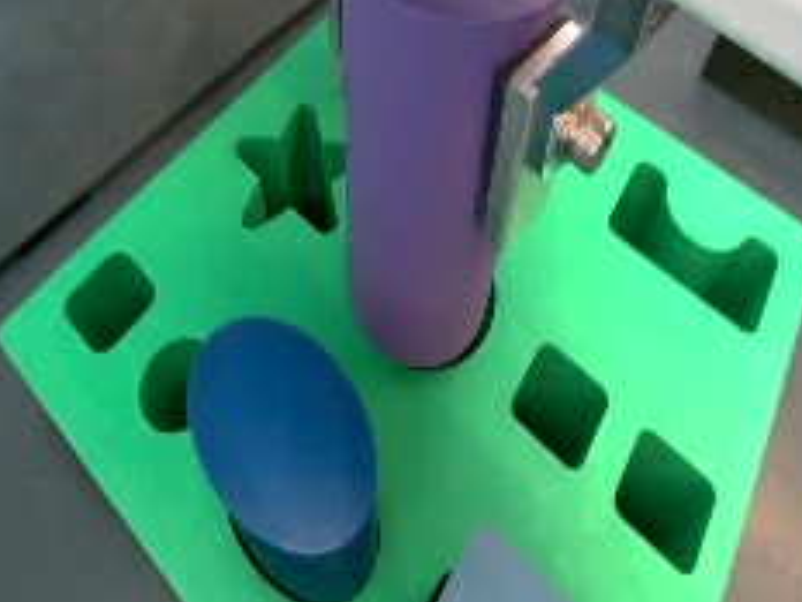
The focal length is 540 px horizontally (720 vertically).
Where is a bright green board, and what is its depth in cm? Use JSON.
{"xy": [644, 361], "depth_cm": 19.4}
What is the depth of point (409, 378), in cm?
18.8
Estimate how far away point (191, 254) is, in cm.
20.8
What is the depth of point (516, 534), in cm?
16.6
